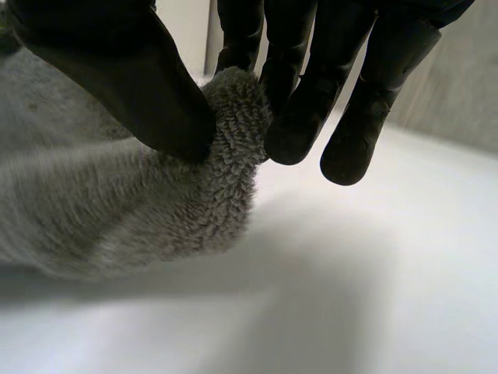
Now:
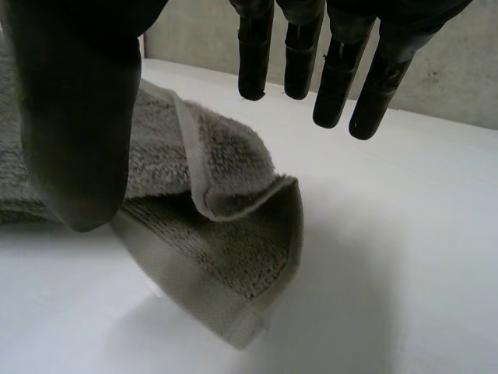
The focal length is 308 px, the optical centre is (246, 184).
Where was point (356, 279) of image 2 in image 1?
out of view
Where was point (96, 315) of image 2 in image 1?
out of view
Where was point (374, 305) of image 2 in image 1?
out of view
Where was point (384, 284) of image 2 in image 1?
out of view
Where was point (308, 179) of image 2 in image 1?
[459, 262]
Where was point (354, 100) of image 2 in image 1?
[445, 142]
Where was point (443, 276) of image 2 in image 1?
out of view
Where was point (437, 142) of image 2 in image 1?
out of view
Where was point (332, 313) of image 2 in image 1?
out of view
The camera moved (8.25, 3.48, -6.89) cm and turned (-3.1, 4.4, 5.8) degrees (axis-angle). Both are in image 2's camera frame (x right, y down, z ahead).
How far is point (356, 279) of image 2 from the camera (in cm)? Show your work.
Same point in image 1: out of view, so can't triangulate
Depth ~ 18.3 cm
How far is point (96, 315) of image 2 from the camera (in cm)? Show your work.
Same point in image 1: out of view, so can't triangulate
Depth ~ 14.9 cm
